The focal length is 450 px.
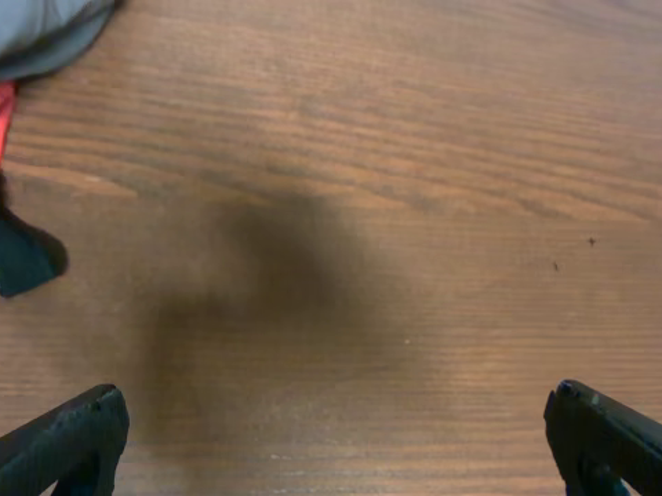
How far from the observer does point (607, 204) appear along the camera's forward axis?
1.040ft

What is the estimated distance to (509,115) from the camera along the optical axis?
33.5 cm

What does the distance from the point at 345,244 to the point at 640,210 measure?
0.746 ft

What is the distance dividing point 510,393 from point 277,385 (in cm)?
12.9

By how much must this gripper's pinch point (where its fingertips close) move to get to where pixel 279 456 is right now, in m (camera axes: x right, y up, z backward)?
(-0.025, -0.065, -0.116)

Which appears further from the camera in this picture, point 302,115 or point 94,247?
point 302,115

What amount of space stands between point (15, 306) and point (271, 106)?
18.2 centimetres

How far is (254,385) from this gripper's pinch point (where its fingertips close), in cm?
13.7

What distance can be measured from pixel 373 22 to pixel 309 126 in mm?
119

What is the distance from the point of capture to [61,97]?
266 mm

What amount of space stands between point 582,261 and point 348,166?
0.549 ft

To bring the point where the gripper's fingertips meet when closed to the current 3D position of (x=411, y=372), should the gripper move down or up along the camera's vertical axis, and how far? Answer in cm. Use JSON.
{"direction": "down", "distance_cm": 3.3}

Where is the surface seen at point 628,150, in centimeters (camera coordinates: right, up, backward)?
(23.3, 7.6, -34.4)

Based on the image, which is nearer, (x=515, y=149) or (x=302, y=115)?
(x=302, y=115)

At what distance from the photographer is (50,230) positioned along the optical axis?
0.233 m

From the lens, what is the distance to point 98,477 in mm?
86

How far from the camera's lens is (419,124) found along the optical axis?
0.313m

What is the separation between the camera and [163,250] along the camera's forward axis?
0.791 ft

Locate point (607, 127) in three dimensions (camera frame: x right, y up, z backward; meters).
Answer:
(0.220, 0.096, -0.351)

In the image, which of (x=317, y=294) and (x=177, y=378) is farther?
(x=317, y=294)

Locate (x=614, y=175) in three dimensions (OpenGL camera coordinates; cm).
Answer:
(21.3, 5.4, -33.1)

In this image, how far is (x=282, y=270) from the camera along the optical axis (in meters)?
0.249

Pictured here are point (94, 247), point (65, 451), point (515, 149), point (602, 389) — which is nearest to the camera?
point (65, 451)

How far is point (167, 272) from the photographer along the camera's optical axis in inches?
9.31

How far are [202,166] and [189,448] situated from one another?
0.153 meters

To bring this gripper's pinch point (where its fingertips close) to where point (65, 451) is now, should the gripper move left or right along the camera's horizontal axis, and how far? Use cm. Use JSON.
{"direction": "left", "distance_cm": 4.5}

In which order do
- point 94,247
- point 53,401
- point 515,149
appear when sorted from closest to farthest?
point 53,401 < point 94,247 < point 515,149
